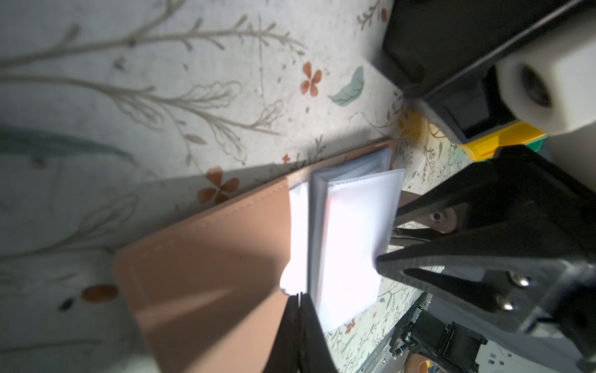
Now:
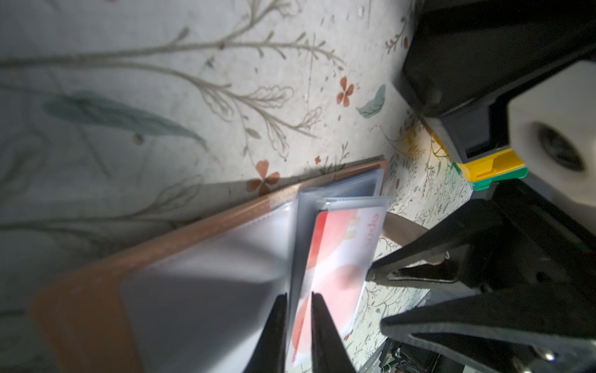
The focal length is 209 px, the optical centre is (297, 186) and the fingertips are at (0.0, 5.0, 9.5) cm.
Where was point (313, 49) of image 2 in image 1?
[261, 35]
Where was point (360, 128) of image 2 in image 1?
[337, 118]
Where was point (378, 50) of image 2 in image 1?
[348, 27]
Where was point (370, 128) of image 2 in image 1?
[349, 116]
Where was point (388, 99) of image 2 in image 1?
[368, 81]
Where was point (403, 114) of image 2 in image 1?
[389, 96]
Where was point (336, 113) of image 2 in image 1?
[302, 104]
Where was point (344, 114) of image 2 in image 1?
[313, 105]
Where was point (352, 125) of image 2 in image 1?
[325, 115]
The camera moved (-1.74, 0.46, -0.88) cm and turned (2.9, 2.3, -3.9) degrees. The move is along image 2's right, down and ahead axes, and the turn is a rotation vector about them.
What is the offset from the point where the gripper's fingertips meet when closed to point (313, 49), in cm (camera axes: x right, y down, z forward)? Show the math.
In image 1: (261, 35)
Lens distortion: small
Without the rotation = (261, 35) rotated by (-2.9, -2.3, 3.9) degrees = (263, 47)
Disparity in x = 263 − 313 = -50 px
Pixels from centre = 263 − 297 = -34 px
Depth = (focal length × move right − pixels from centre × move ahead) ÷ disparity = (209 × (-1.74) − (-34) × (-0.88)) ÷ (-50) = (-363.66 − 29.92) ÷ (-50) = -393.58 ÷ (-50) = 7.9 cm
Right of the camera ≈ 0.6 cm
Down from the camera ≈ -4.8 cm
Offset = (right, down, depth) − fingertips = (0.6, -4.8, 7.9) − (0.0, 5.0, 9.5) = (0.6, -9.8, -1.6) cm
Would closing now pinch that exact spot? no
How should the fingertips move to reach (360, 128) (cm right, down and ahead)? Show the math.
In image 1: (337, 118)
Lens distortion: small
Without the rotation = (337, 118) rotated by (-2.9, -2.3, 3.9) degrees = (332, 132)
Disparity in x = 332 − 360 = -28 px
Pixels from centre = 332 − 297 = 35 px
Depth = (focal length × move right − pixels from centre × move ahead) ÷ disparity = (209 × (-1.74) − 35 × (-0.88)) ÷ (-28) = (-363.66 − (-30.8)) ÷ (-28) = -332.86 ÷ (-28) = 11.9 cm
Right of the camera ≈ 3.6 cm
Down from the camera ≈ -3.1 cm
Offset = (right, down, depth) − fingertips = (3.6, -3.1, 11.9) − (0.0, 5.0, 9.5) = (3.6, -8.1, 2.4) cm
Would closing now pinch that exact spot? no
